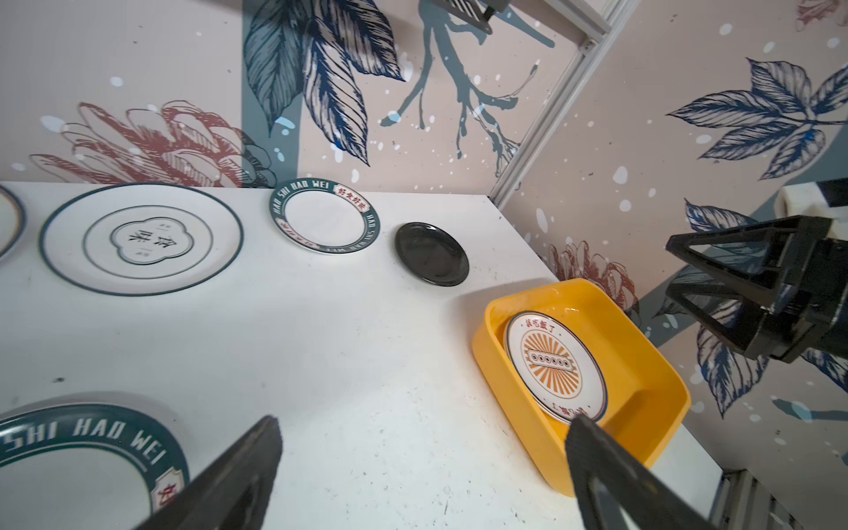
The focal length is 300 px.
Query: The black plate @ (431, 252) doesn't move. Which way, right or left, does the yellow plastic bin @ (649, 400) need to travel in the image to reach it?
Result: left
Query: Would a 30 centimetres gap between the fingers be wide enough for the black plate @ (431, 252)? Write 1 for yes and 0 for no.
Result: 1
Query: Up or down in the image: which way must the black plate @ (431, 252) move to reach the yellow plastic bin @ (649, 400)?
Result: down
